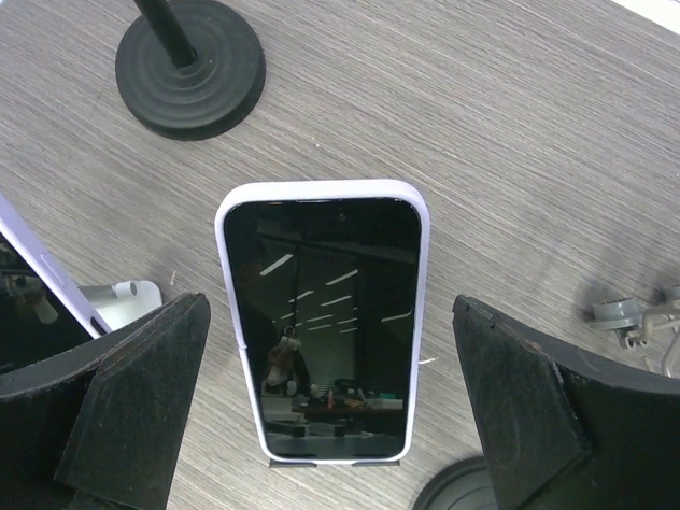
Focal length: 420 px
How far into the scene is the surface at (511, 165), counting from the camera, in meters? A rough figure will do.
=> approximately 0.32 meters
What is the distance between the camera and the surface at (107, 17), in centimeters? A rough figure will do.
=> approximately 34 centimeters
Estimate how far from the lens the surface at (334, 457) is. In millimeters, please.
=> approximately 215 millimeters
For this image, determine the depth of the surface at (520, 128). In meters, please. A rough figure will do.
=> approximately 0.32 meters
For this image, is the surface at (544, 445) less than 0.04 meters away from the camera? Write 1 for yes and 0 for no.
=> 0
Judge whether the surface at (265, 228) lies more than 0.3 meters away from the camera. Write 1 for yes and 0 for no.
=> 0
